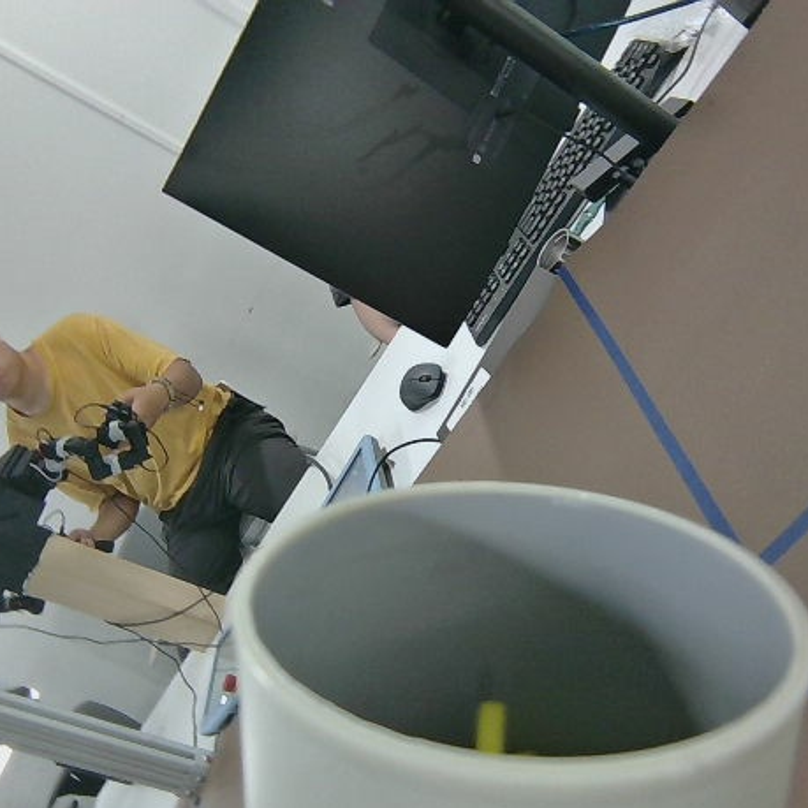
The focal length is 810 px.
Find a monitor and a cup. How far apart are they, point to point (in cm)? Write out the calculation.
Monitor: pixel (374, 139), depth ≈ 76.6 cm
Cup: pixel (588, 634), depth ≈ 16.1 cm
Gap across the image ≈ 31.6 cm
Depth gap = 76.6 − 16.1 = 60.5 cm
Distance = √(gap across the image² + depth gap²) = √(31.6² + 60.5²) = 68.3 cm
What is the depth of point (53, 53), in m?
2.328
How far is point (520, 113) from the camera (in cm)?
81.0
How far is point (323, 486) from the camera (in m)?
1.527
